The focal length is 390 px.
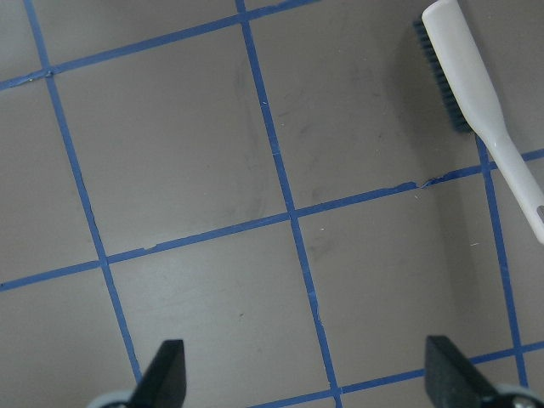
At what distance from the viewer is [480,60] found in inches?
16.19

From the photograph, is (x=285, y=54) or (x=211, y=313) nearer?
(x=285, y=54)

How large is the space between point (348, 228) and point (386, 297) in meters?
0.101

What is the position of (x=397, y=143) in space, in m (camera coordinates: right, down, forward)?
(0.144, -0.070, 0.471)

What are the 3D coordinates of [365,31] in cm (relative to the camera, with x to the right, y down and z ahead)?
(10.3, -19.7, 45.4)

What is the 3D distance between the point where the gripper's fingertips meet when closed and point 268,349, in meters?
0.372

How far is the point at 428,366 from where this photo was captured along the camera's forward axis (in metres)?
0.144

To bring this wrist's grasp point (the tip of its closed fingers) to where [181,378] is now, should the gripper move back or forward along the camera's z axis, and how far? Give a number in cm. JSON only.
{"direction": "back", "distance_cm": 2.0}

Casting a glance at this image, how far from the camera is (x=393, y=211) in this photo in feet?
1.579

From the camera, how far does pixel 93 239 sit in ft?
1.613

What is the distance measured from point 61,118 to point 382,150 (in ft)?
1.272

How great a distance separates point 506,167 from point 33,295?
1.902 ft

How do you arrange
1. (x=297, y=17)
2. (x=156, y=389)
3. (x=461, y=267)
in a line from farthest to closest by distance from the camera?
(x=461, y=267) → (x=297, y=17) → (x=156, y=389)

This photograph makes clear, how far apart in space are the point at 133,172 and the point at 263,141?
164 millimetres

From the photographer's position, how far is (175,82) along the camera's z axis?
0.465 meters

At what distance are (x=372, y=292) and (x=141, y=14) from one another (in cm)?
43.5

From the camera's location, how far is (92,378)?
0.517 metres

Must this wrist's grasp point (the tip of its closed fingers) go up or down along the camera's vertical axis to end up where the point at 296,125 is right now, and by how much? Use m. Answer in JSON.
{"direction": "up", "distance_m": 0.151}

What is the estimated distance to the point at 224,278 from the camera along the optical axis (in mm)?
496

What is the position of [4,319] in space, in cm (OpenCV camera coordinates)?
(-35.5, 15.3, 50.8)

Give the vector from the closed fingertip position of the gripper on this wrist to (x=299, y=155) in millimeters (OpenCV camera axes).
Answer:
(16, -116, 315)

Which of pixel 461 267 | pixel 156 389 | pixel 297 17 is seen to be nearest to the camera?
pixel 156 389

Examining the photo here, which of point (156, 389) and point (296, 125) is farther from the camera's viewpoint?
point (296, 125)

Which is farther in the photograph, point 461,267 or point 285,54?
point 461,267

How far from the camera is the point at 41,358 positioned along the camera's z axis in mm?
514

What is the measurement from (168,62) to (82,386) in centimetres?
43.3

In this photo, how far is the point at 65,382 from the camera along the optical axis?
518 mm
